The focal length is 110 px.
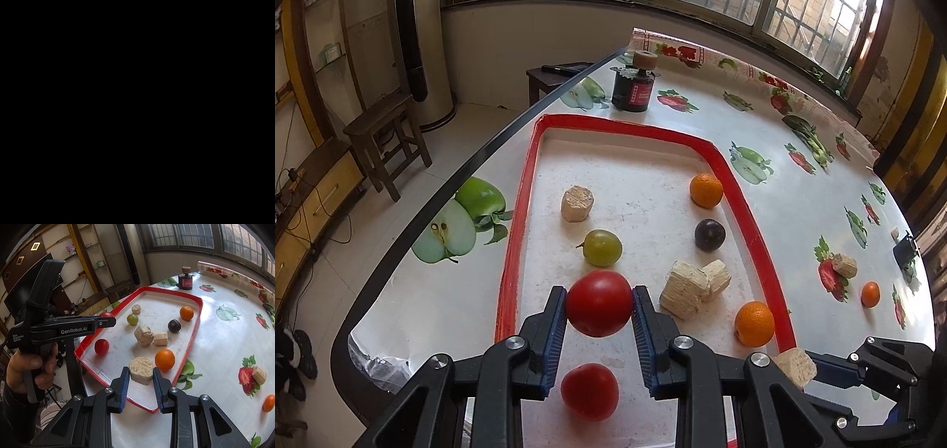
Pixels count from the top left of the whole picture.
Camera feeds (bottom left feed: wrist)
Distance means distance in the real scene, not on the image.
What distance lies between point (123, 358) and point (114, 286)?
5.178ft

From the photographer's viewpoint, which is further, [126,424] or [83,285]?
[83,285]

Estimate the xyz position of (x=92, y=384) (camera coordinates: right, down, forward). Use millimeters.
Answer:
(-90, 81, 177)

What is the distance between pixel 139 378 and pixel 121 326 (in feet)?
0.57

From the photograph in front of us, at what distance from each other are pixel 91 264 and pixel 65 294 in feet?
2.36

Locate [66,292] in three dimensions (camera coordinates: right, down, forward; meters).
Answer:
(-1.362, -0.916, 1.429)

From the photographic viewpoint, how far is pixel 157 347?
8.08 inches

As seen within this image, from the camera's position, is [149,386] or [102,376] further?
[102,376]

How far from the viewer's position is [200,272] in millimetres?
439

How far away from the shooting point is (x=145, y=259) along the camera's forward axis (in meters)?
1.63

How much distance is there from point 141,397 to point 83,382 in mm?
112

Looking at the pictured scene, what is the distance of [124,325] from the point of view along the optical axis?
263 millimetres

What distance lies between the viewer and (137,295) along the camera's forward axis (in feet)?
1.06

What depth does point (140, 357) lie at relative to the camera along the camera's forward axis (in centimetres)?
13.0

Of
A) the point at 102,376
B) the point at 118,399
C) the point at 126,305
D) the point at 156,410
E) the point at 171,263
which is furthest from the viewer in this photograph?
the point at 171,263

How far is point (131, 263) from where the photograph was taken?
1.46 metres

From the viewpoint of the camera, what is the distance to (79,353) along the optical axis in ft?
0.69

